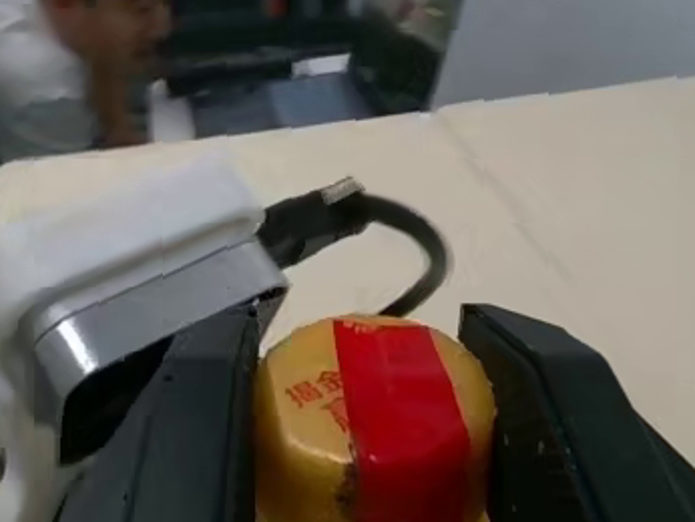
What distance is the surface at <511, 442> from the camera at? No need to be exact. ~8 cm
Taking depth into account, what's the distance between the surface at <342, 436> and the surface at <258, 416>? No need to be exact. ~1 cm
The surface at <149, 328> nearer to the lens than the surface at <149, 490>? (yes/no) No
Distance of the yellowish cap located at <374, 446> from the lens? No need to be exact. ~8 cm
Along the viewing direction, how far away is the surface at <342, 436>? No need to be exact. ~8 cm
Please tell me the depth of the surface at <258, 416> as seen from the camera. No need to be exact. ~8 cm
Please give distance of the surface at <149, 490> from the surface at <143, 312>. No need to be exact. ~5 cm
